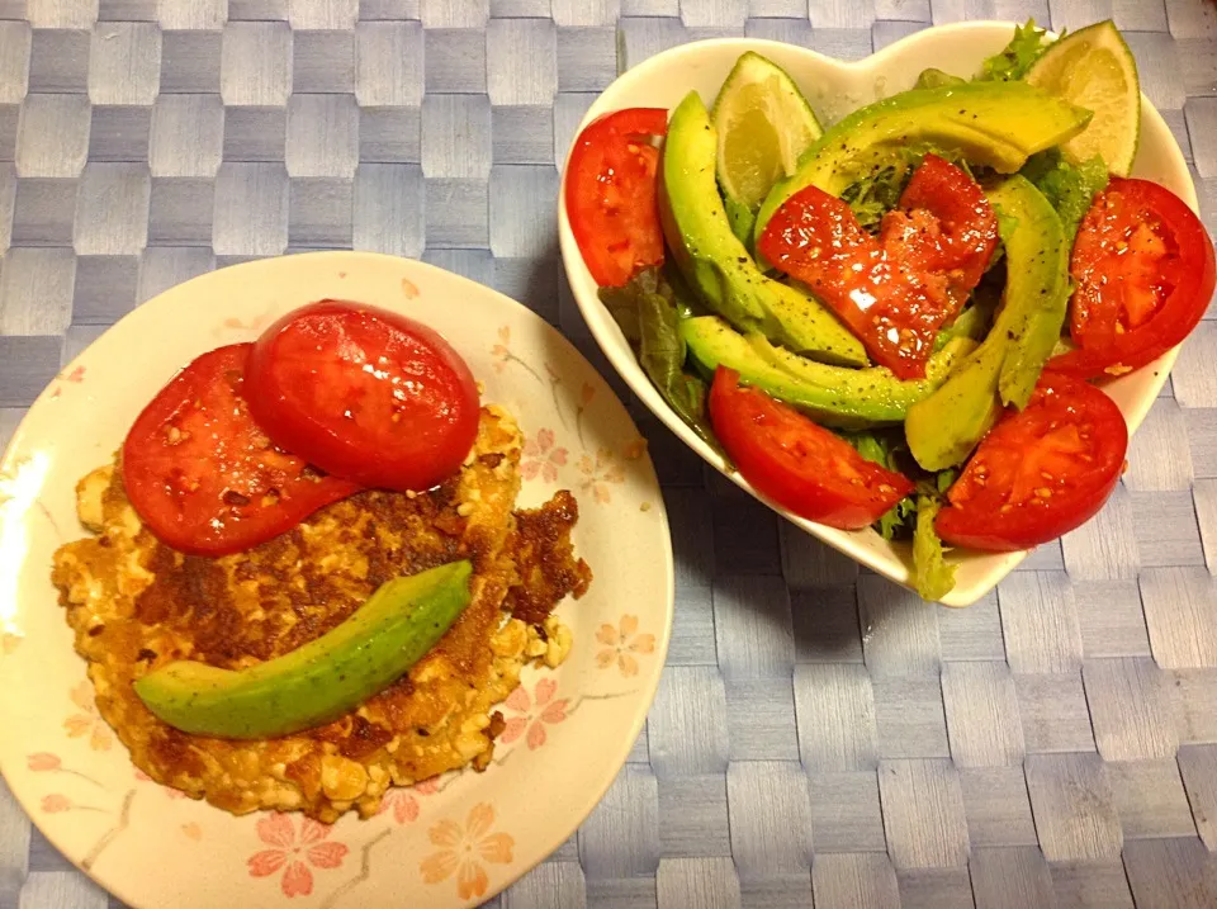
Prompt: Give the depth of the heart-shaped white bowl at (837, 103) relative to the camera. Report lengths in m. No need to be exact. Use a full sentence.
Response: The camera sees the heart-shaped white bowl at (837, 103) at a depth of 0.37 m.

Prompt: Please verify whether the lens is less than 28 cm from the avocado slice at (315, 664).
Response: no

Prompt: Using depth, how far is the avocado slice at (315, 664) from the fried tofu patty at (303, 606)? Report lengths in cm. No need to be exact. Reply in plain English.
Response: Straight-line distance, the avocado slice at (315, 664) to the fried tofu patty at (303, 606): 3 cm.

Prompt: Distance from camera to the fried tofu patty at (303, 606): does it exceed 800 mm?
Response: no

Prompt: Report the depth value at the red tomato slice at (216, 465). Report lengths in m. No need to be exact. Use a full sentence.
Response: The camera sees the red tomato slice at (216, 465) at a depth of 0.39 m.

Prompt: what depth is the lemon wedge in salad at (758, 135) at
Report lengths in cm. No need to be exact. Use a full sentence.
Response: Looking through the camera, the lemon wedge in salad at (758, 135) is about 36 cm away.

